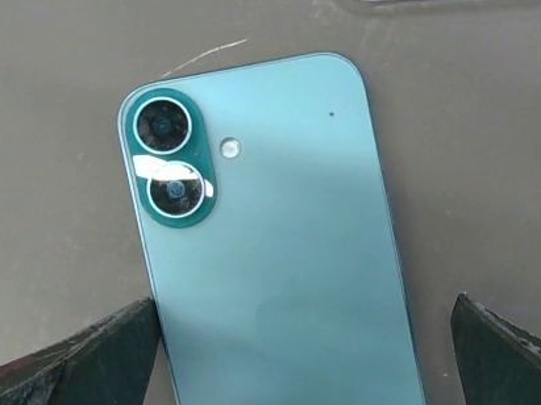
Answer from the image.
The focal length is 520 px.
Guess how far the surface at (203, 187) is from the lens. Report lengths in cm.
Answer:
14.7cm
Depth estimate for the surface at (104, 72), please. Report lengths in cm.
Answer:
15.7cm
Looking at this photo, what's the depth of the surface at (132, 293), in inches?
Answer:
6.1in
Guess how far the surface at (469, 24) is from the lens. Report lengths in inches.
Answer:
6.1in
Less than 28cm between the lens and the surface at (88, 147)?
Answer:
yes
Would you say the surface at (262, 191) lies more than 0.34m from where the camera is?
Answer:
no
